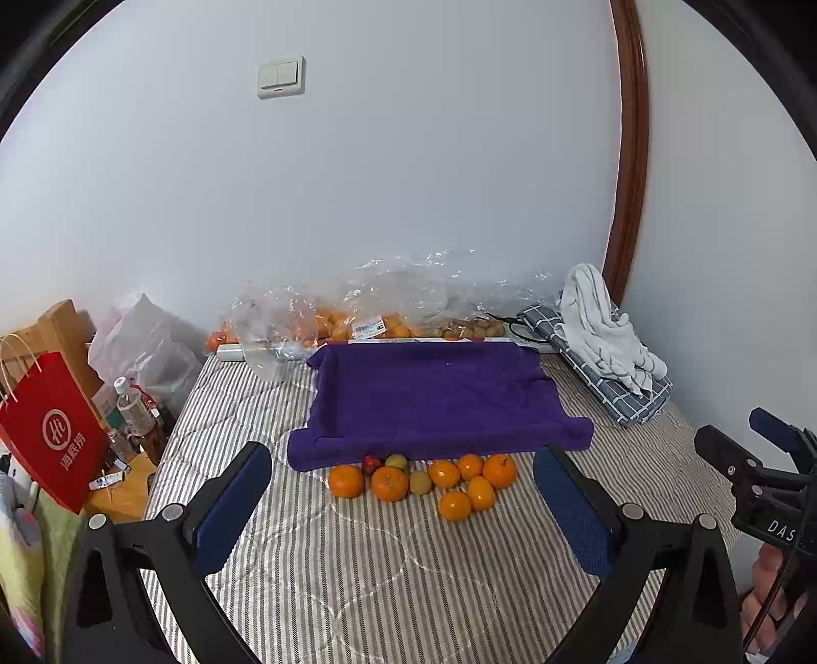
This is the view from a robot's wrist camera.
Question: How wide does the large orange at pixel (389, 482) measure? (in centimeters) Answer in a sentence.
Answer: From the image, the width of the large orange at pixel (389, 482) is estimated at 4.1 cm.

Question: Checking: how far is the large orange at pixel (389, 482) from the purple towel at pixel (429, 400)? (in centimeters) Answer in a sentence.
Answer: A straight line from the large orange at pixel (389, 482) to the purple towel at pixel (429, 400) would be 17.0 cm long.

Question: Estimate the distance from the camera to the striped bedcover. (in centimeters) Answer in a sentence.
Answer: In this image, the depth of the striped bedcover is roughly 23.8 cm.

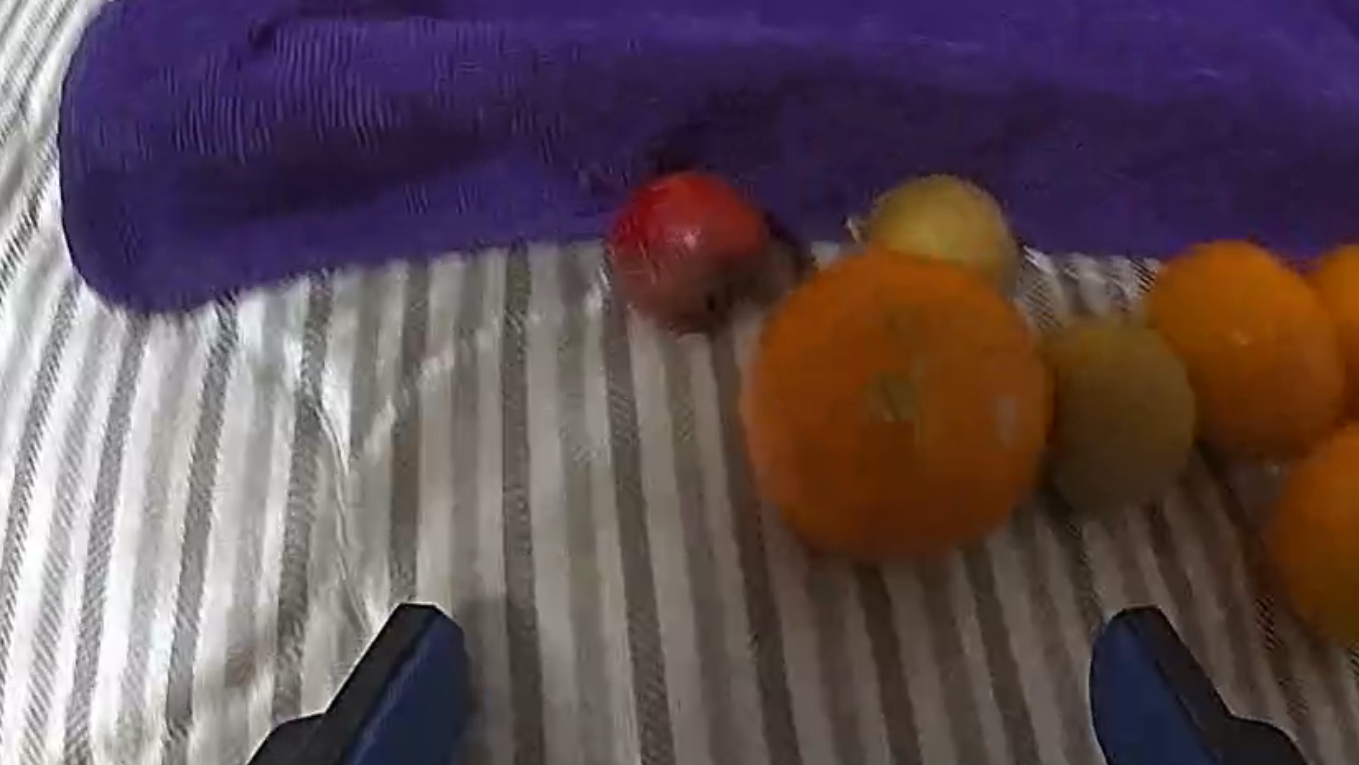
Question: How wide does the orange at pixel (895, 389) measure? (in centimeters) Answer in a sentence.
Answer: From the image, the width of the orange at pixel (895, 389) is estimated at 3.8 cm.

Question: Estimate the distance from the camera to the orange at pixel (895, 389). (in centimeters) Answer in a sentence.
Answer: In this image, the depth of the orange at pixel (895, 389) is roughly 11.9 cm.

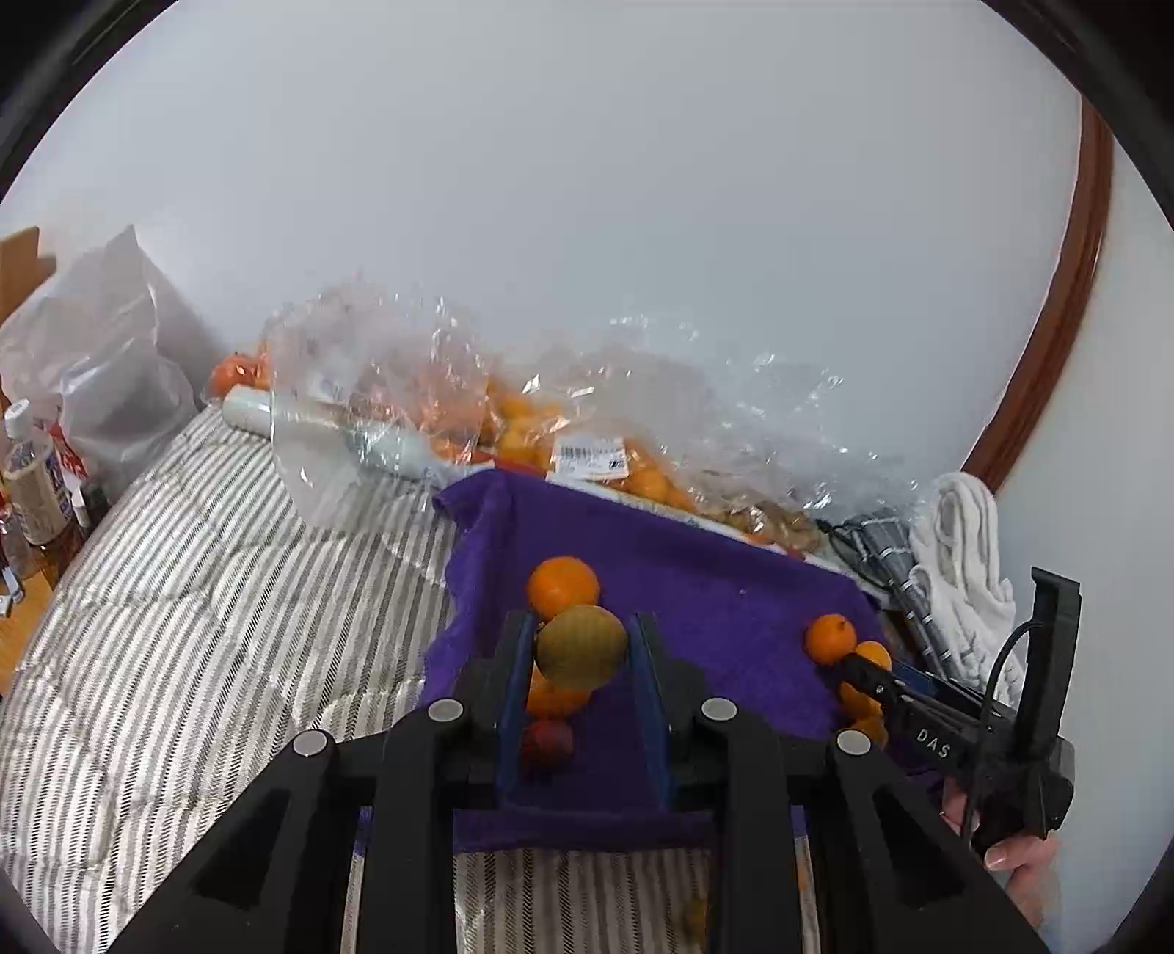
Question: How wide does the dull yellow-green fruit at pixel (580, 647) measure? (in centimeters) Answer in a sentence.
Answer: From the image, the width of the dull yellow-green fruit at pixel (580, 647) is estimated at 2.6 cm.

Question: Estimate the distance from the camera to the dull yellow-green fruit at pixel (580, 647). (in centimeters) Answer in a sentence.
Answer: In this image, the depth of the dull yellow-green fruit at pixel (580, 647) is roughly 11.8 cm.

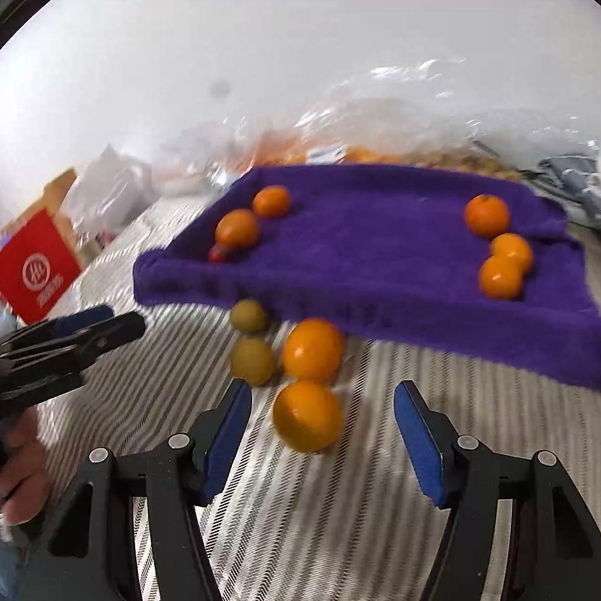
Question: Estimate the distance from the camera to the round mandarin at pixel (512, 247). (in centimeters) Answer in a sentence.
Answer: In this image, the depth of the round mandarin at pixel (512, 247) is roughly 17.5 cm.

